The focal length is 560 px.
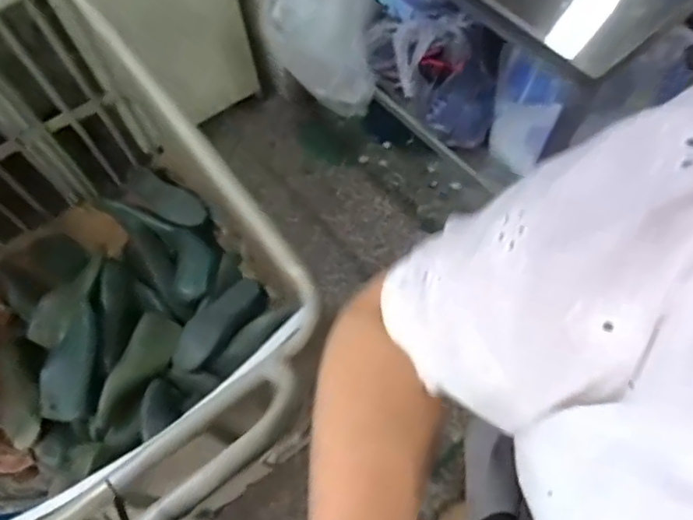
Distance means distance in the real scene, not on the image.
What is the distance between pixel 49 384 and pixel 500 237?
1.15 m

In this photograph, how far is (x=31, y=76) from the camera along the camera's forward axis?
105.4 centimetres

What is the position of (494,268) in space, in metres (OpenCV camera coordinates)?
(0.061, 0.003, 0.231)

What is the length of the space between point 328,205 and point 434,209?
11.88 inches

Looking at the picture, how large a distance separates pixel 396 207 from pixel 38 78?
926mm

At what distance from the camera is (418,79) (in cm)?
110.8

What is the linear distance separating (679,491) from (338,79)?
1.21m

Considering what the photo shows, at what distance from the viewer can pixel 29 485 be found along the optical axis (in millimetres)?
1230

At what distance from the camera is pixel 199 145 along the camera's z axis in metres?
0.77

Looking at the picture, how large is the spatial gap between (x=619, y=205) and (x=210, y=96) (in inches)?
59.02

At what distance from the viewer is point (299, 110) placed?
5.582ft

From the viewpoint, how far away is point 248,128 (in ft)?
5.58

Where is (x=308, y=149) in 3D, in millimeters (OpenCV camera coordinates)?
(-122, -357, 1788)

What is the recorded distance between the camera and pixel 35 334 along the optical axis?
3.816ft

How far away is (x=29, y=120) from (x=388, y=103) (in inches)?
29.88

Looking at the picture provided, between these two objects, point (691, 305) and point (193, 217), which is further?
point (193, 217)

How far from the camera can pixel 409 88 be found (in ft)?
3.70

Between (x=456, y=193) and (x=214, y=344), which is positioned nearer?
(x=214, y=344)

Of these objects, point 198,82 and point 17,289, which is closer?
point 17,289

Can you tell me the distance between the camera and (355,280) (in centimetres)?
148.6

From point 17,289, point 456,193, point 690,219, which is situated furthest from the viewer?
point 456,193

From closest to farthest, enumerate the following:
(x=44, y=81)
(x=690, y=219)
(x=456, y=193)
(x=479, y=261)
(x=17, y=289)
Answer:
(x=690, y=219)
(x=479, y=261)
(x=44, y=81)
(x=17, y=289)
(x=456, y=193)

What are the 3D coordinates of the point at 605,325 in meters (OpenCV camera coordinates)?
(0.091, 0.023, 0.196)
